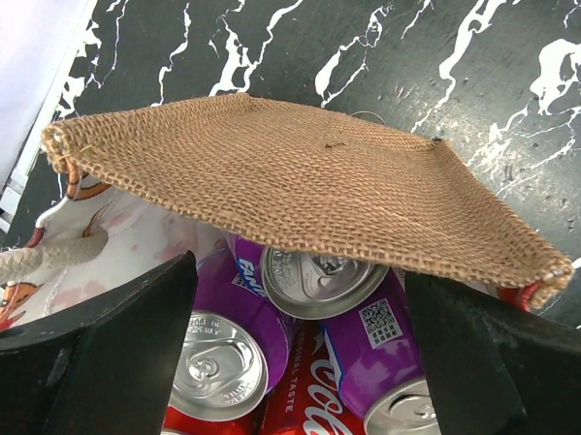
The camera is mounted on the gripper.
How far to go forward till I'm level with the bag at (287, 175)? Answer in centimetres.
1.1 cm.
State the distance between the gripper fingertips and the purple can at (371, 345).
a) 16.2 cm
b) 8.2 cm
c) 4.2 cm
d) 31.8 cm
c
Estimate the left/right move needed to align the gripper with the red Coca-Cola can at (306, 415). Answer in centimetres.
Right: 0.4 cm.
How far apart sideways are the gripper tips and the bag, and in what direction? Answer in centimetres.
Left: 0.4 cm.
Need depth of the red Coca-Cola can at (306, 415) from the camera.
a) 9.1 cm
b) 16.9 cm
c) 4.9 cm
d) 31.5 cm
b
